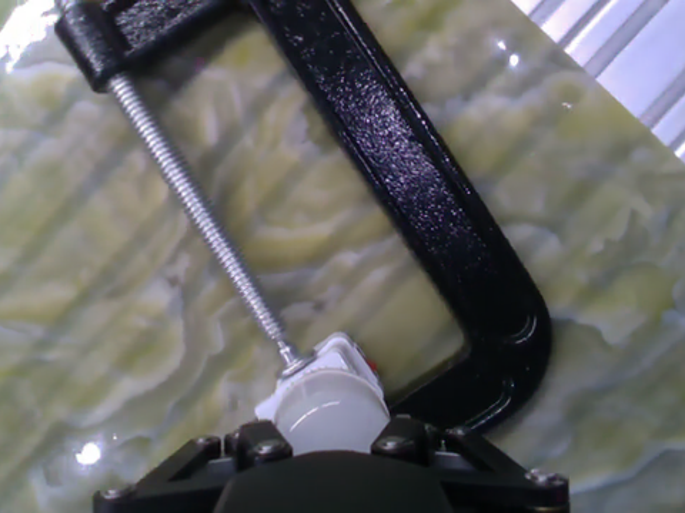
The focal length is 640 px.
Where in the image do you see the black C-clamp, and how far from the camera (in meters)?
(438, 214), 0.333 meters

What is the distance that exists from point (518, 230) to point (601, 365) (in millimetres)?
85

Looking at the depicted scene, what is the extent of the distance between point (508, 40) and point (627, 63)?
0.207ft

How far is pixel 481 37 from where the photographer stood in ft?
1.118

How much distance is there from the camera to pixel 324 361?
1.043 feet

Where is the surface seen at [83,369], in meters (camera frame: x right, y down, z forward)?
(-0.144, 0.063, 0.361)

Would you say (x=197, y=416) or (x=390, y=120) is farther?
(x=197, y=416)

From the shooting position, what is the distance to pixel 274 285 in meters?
0.354

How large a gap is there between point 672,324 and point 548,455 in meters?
0.096

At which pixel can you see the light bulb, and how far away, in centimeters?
[328, 413], 21.7 centimeters

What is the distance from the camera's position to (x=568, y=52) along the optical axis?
1.116 feet

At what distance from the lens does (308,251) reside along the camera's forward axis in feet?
1.154

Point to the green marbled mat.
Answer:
[97, 328]

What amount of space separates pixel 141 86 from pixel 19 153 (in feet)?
0.255

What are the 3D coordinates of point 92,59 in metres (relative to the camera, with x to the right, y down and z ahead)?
(-0.126, -0.100, 0.326)

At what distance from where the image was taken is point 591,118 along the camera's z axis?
0.340 m

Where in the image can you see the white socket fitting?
(343, 361)

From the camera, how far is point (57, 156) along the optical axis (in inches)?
13.97

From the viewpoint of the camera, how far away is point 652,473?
0.349m
